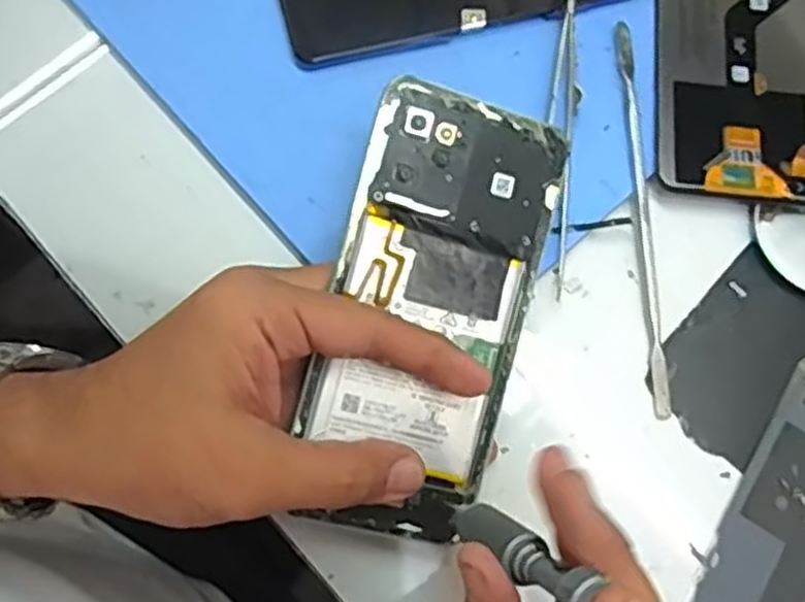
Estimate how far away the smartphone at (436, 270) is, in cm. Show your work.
Edge pixels: (483, 102), (367, 528)
Actual span across the view: about 16.3 cm
Span in the image = sqrt((483 - 367)^2 + (528 - 102)^2) = 442 px
Focal length: about 820 px
Distance = focal length * actual span / span in the image = 820 * 16.3 / 442 = 30.2 cm
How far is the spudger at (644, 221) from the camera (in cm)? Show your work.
Edge pixels: (619, 22), (664, 420)
Actual span across the view: about 16.9 cm
Span in the image = sqrt((664 - 619)^2 + (420 - 22)^2) = 401 px
Distance = focal length * actual span / span in the image = 820 * 16.9 / 401 = 34.6 cm
